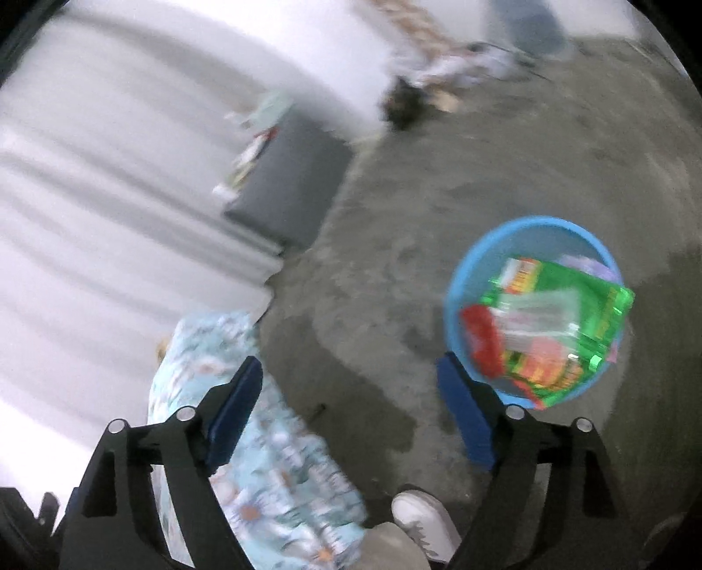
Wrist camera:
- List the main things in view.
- Round blue tub, colourful wrappers, floral cloth, pale curtain, grey box, shoe, gripper
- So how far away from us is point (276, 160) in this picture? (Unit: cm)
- Point (276, 160) lies at roughly 101.6 cm from the camera.
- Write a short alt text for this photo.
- Gripper above a concrete floor with a tub of wrappers
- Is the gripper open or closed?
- Open
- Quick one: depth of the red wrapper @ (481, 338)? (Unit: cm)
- Seen from the camera, the red wrapper @ (481, 338) lies at a depth of 31.9 cm.
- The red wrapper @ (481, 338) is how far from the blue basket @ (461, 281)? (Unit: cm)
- The blue basket @ (461, 281) and the red wrapper @ (481, 338) sit about 9.1 cm from each other.
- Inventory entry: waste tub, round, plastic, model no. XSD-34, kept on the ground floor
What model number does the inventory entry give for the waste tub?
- XSD-34
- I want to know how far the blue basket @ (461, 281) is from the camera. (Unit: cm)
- Looking through the camera, the blue basket @ (461, 281) is about 37.0 cm away.
